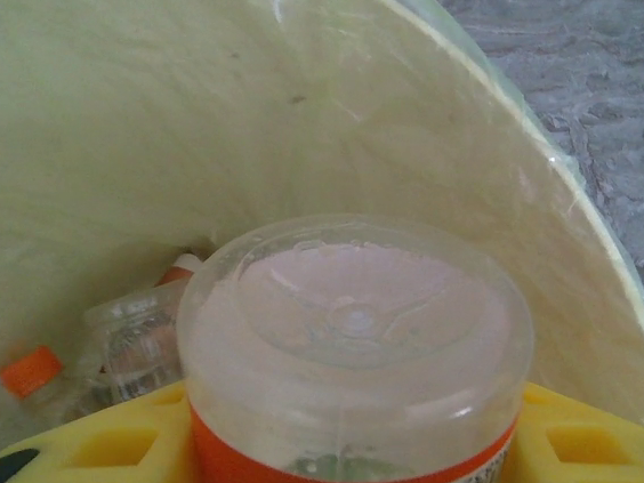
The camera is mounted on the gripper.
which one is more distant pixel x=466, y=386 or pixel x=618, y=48 pixel x=618, y=48
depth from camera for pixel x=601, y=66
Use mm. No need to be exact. 477
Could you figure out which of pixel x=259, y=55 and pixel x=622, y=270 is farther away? pixel x=259, y=55
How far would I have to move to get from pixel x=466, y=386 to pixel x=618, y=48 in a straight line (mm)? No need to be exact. 582
